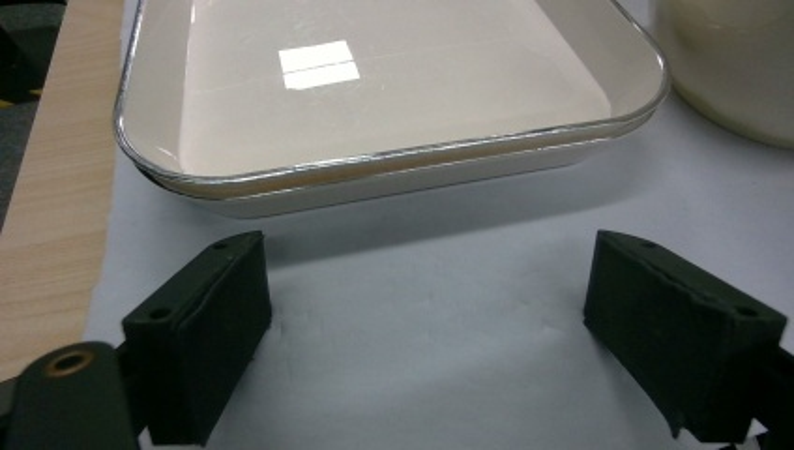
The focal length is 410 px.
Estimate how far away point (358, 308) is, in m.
0.103
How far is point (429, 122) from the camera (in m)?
0.135
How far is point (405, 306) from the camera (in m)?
0.104
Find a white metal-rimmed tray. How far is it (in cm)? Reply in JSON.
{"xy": [375, 85], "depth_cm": 14.4}
